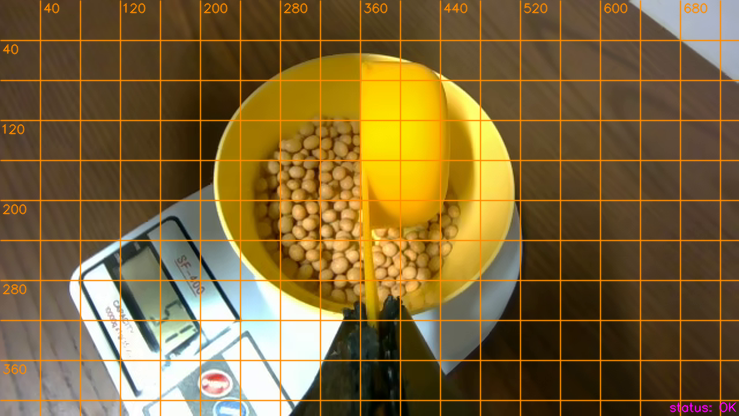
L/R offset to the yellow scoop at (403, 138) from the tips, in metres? 0.012m to the right
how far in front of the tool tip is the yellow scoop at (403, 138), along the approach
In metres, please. 0.045m
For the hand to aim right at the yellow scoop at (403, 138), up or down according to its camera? up
